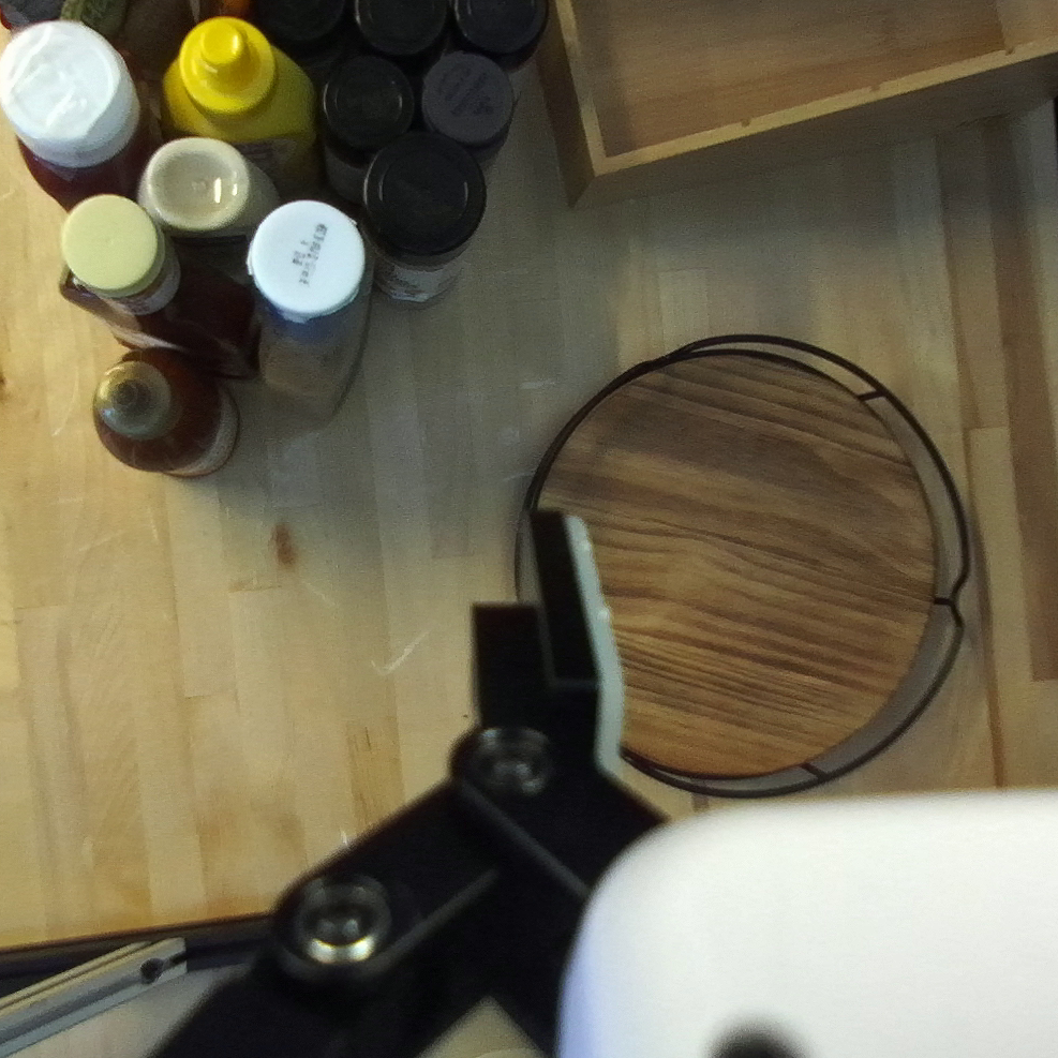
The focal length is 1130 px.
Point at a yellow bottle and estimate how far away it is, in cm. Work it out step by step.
Location: (239, 89)
Edges: (178, 55), (315, 139)
Size in the image = sqrt((315 - 178)^2 + (139 - 55)^2) = 161 px
Physical size: about 7.1 cm
Depth = focal length * physical size / size in the image = 1130 * 7.1 / 161 = 49.8 cm
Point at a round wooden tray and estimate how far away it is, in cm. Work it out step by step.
Location: (732, 467)
Edges: (688, 355), (844, 769)
Size in the image = sqrt((844 - 688)^2 + (769 - 355)^2) = 442 px
Physical size: about 24.5 cm
Depth = focal length * physical size / size in the image = 1130 * 24.5 / 442 = 62.6 cm
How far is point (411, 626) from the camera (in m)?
0.62
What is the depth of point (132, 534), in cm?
60.8
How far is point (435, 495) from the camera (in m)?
0.62
